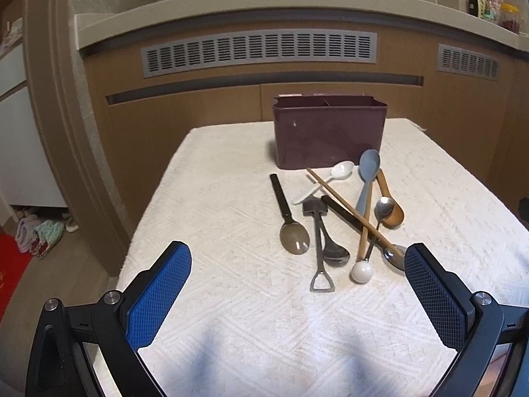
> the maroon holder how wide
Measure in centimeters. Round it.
18 centimeters.
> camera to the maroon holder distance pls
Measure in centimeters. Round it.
39 centimeters.
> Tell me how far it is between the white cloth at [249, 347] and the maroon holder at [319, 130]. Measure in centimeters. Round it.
31 centimeters.
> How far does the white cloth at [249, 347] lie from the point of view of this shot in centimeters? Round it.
17 centimeters.
